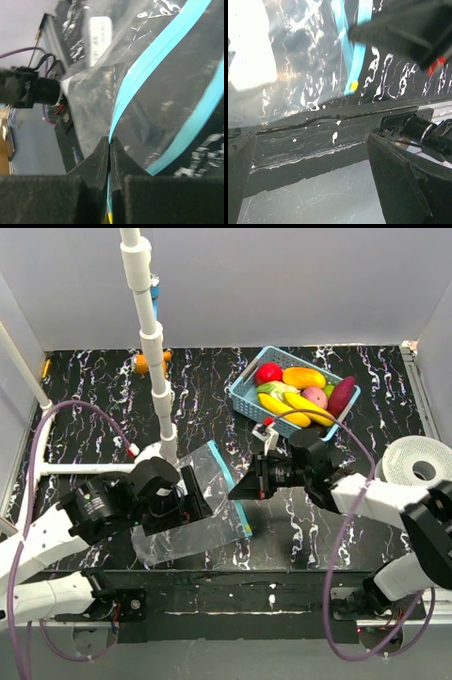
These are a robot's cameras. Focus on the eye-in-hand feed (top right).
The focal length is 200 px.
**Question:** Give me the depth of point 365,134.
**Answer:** Approximately 46.8 cm

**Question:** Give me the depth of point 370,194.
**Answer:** Approximately 57.7 cm

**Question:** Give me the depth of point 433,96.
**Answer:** Approximately 58.3 cm

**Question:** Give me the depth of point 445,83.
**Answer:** Approximately 59.5 cm

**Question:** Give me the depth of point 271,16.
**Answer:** Approximately 25.9 cm

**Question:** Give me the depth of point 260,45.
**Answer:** Approximately 26.3 cm

